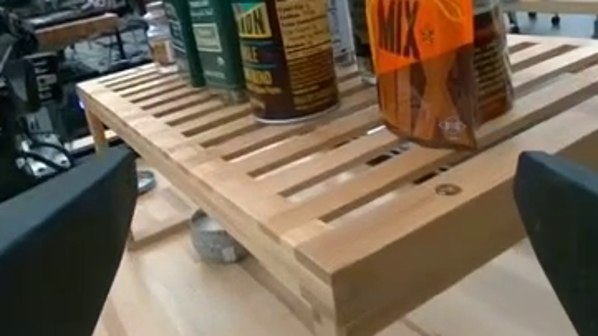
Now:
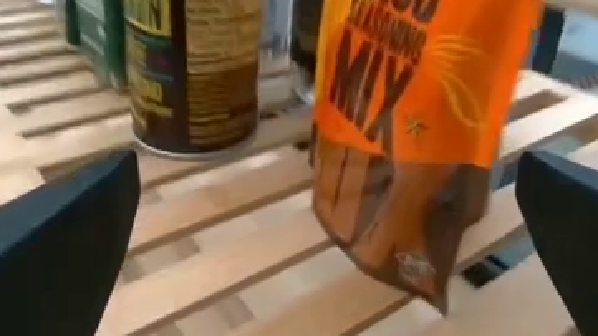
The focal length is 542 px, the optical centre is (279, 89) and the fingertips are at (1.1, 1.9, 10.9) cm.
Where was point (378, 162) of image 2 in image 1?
[414, 70]
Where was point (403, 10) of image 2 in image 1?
out of view
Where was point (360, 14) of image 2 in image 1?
out of view
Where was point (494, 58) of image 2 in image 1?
out of view
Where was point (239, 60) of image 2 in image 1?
[318, 47]
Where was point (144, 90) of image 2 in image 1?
[259, 79]
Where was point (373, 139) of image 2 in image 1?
[408, 55]
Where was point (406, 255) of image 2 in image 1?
[445, 122]
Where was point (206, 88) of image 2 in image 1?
[300, 69]
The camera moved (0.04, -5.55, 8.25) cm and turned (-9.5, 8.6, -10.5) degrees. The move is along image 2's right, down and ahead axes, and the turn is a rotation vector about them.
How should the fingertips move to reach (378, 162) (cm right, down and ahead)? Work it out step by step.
Match in image 1: (414, 70)
Lens distortion: small
Corrected for the turn = (414, 70) rotated by (9.5, -8.6, 10.5) degrees = (341, -2)
Parallax in y = -2 - 162 = -164 px
Pixels from centre = -2 - 89 = -91 px
Depth = (focal length · move down - pixels from centre · move ahead) / parallax = (542 · (-5.55) - (-91) · 8.25) / (-164) = (-3008.1 - (-750.75)) / (-164) = -2257.35 / (-164) = 13.8 cm
Right of the camera = (x - centre x) · depth / focal length = (378 - 279) · 13.8 / 542 = 2.5 cm
Down from the camera = (y - centre y) · depth / focal length = (162 - 89) · 13.8 / 542 = 1.9 cm
From the fingertips = (right, down, depth) - fingertips = (2.5, 1.9, 13.8) - (1.1, 1.9, 10.9) = (1.4, 0.0, 2.9) cm
Is that point where the fingertips would close? no
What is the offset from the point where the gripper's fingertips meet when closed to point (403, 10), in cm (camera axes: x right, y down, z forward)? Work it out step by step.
Match in image 1: out of view, so can't triangulate
Estimated depth ≈ 12.5 cm
Right of the camera = (x - centre x) · depth / focal length = (403 - 279) · 12.5 / 542 = 2.9 cm
Down from the camera = (y - centre y) · depth / focal length = (10 - 89) · 12.5 / 542 = -1.8 cm
From the fingertips = (right, down, depth) - fingertips = (2.9, -1.8, 12.5) - (1.1, 1.9, 10.9) = (1.8, -3.7, 1.6) cm
Is that point where the fingertips would close? no
